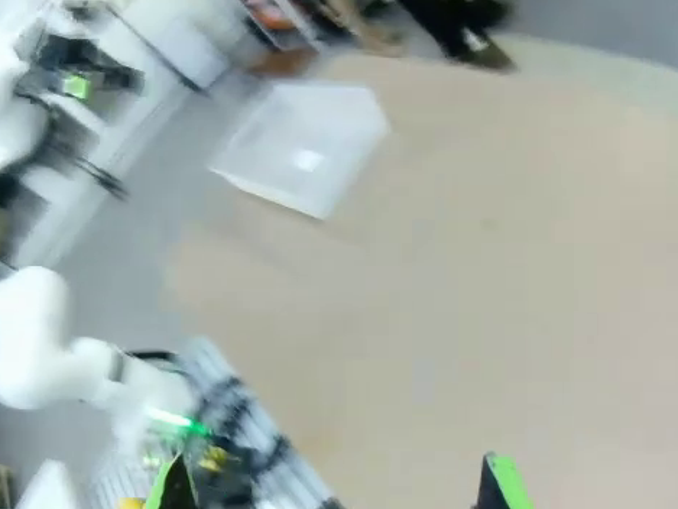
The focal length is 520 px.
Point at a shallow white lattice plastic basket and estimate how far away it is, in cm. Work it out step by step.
Position in the image: (305, 138)
Endpoints: (264, 197), (342, 85)
Size in the image = √((342 - 264)² + (197 - 85)²) = 136 px
Real size ≈ 23.0 cm
Depth = focal length · real size / size in the image = 520 · 23.0 / 136 = 87.9 cm
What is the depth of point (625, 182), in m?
0.526
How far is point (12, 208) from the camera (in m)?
3.196
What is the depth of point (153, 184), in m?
3.211
